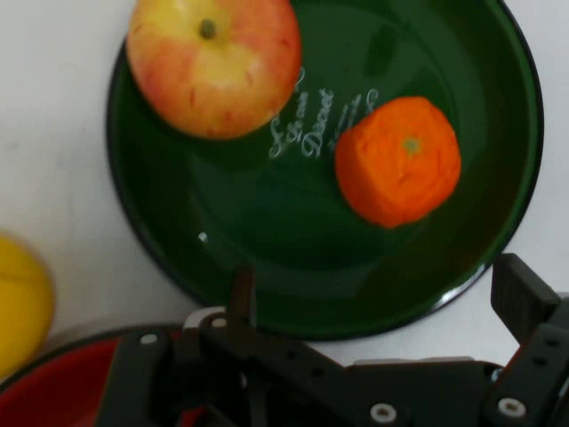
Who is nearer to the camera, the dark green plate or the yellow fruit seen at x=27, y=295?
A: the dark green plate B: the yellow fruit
B
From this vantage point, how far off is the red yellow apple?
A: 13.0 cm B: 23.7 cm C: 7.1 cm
B
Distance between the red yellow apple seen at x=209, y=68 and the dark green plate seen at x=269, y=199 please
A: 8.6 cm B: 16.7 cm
A
